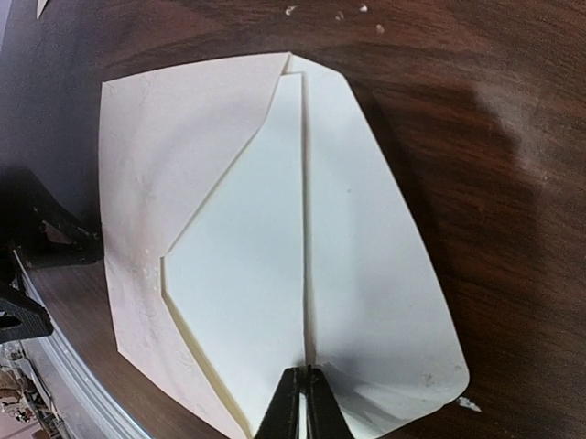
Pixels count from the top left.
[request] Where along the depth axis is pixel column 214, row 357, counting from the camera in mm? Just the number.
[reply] 114
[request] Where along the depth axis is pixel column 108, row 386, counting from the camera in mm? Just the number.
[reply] 201
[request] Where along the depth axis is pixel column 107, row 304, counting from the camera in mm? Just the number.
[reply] 160
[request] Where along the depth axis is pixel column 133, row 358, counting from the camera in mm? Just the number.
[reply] 157
